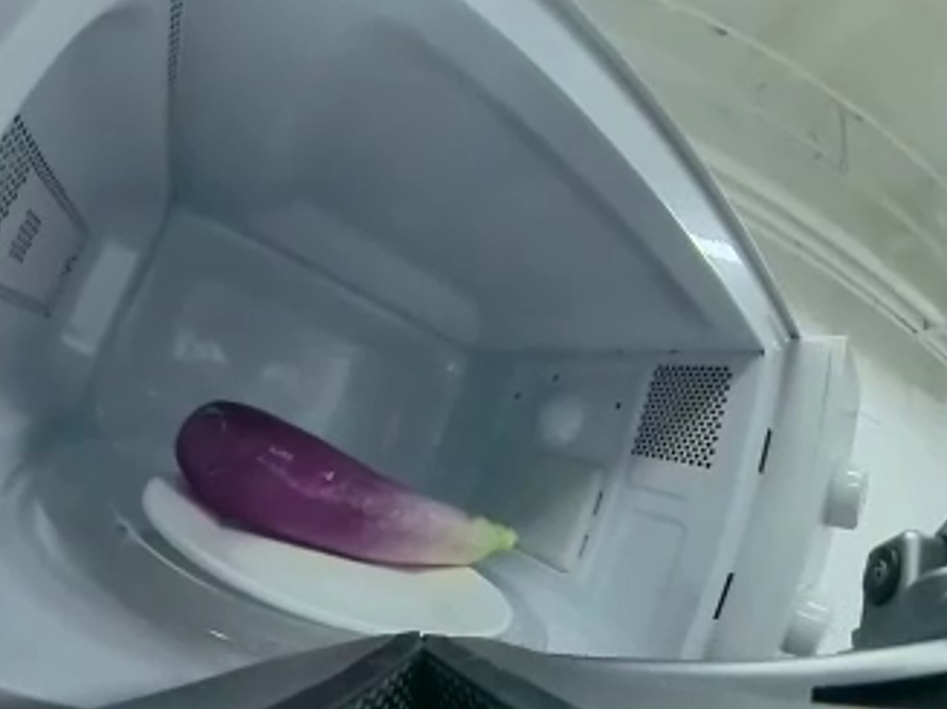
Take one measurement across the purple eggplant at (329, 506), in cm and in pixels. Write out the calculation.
Physical size ≈ 12.4 cm
Edge pixels: (181, 434), (452, 566)
Apparent size = sqrt((452 - 181)^2 + (566 - 434)^2) = 301 px
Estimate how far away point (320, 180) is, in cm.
20.1
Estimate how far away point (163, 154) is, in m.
0.18
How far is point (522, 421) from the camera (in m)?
0.31
